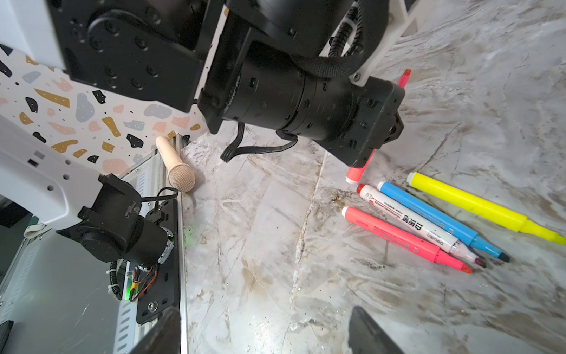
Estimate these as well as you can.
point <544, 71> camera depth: 302 mm
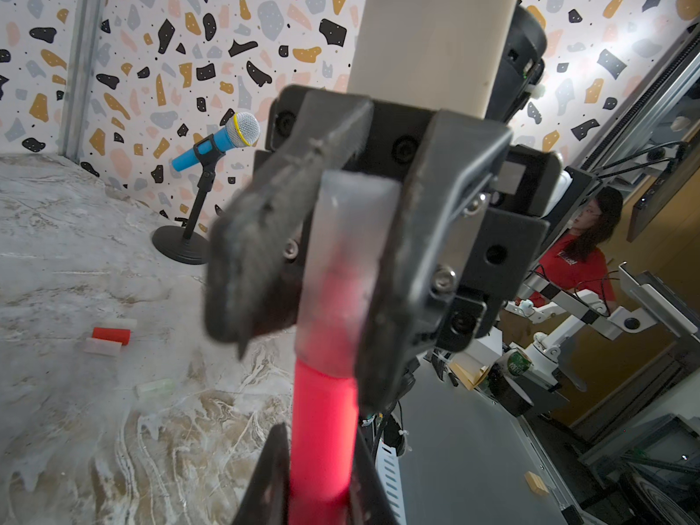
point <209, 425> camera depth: 323 mm
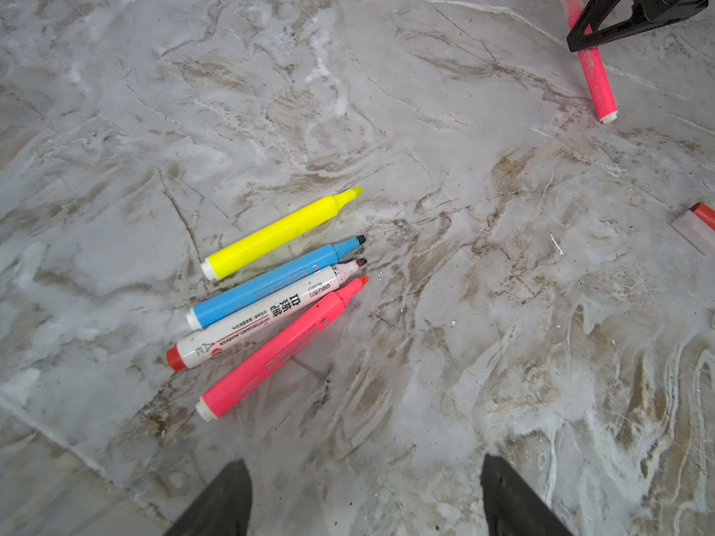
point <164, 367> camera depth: 204 mm
